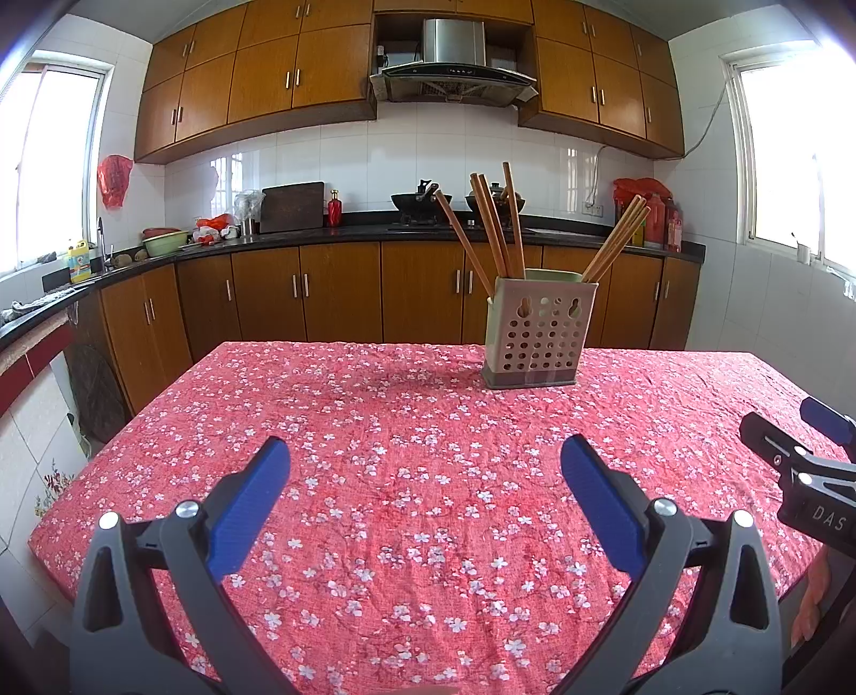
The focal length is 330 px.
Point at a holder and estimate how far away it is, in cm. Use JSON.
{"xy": [539, 317], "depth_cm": 37.6}
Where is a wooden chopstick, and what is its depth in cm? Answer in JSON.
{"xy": [480, 273], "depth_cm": 36.6}
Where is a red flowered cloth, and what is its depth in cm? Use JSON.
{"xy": [426, 546], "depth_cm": 20.2}
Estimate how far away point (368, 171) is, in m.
1.769
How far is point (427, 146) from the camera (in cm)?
172.6
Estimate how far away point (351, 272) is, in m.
1.443
